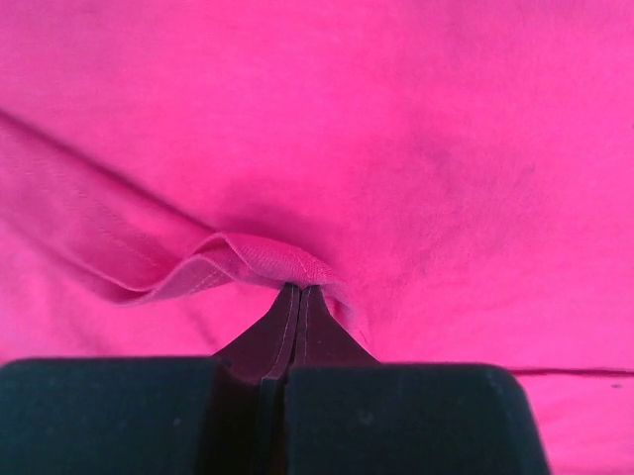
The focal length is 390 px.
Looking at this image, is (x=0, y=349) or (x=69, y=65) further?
(x=0, y=349)

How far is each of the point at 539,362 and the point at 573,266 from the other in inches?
2.38

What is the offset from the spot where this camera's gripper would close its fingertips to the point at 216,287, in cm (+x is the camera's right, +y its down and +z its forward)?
(-4.1, 0.2, 2.9)

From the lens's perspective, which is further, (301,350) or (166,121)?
(166,121)

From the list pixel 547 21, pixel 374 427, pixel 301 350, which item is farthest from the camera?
pixel 547 21

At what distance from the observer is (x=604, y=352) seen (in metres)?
0.208

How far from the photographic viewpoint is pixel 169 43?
136mm

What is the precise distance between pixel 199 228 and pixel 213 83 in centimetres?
5.9

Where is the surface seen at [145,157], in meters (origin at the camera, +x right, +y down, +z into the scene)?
(-0.070, -0.034, 0.154)

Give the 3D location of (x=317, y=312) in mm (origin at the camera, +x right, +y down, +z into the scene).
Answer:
(-1, 20, 109)

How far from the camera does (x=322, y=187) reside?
0.161 metres

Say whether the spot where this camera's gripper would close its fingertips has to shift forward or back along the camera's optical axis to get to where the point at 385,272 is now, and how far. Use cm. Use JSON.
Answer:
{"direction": "forward", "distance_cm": 3.1}

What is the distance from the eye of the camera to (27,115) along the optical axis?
146 millimetres

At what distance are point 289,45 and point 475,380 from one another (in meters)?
0.135

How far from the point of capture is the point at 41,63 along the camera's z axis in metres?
0.138

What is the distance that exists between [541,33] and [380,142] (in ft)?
0.221

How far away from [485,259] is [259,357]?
0.446 ft

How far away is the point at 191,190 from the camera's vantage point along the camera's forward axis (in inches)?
6.29

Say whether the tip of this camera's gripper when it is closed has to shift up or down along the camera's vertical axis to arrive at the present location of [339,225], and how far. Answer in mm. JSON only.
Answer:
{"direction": "up", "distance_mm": 26}

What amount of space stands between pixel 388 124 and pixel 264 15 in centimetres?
5.9

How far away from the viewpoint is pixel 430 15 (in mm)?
134

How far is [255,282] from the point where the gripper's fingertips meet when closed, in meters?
0.019

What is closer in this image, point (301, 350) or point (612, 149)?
point (301, 350)

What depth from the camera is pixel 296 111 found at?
147 mm

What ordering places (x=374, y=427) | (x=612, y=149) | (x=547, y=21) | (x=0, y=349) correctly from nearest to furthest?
(x=374, y=427), (x=547, y=21), (x=612, y=149), (x=0, y=349)

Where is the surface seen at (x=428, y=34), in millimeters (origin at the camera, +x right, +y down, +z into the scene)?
(39, -74, 136)

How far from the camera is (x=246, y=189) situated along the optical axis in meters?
0.160
